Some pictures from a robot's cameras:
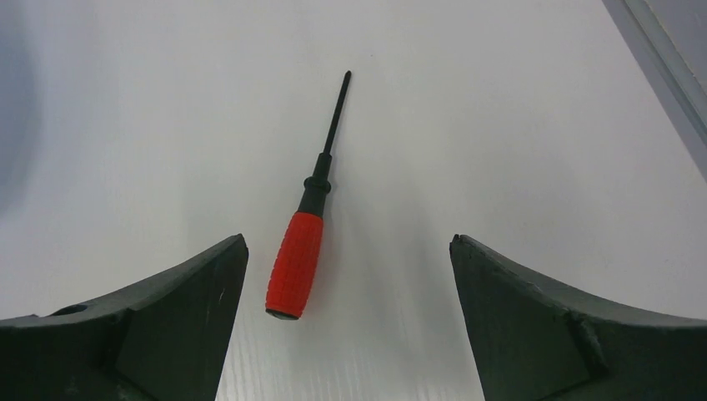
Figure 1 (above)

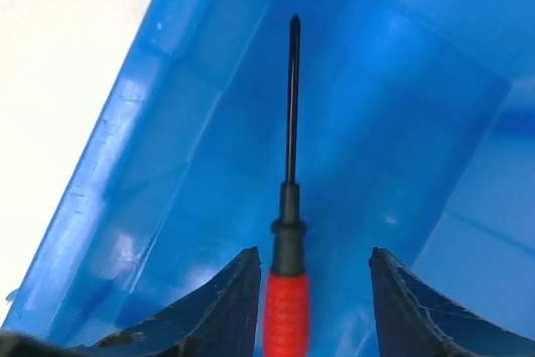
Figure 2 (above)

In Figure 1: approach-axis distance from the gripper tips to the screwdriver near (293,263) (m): 0.013
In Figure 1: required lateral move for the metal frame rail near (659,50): right
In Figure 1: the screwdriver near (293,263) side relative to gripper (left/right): left
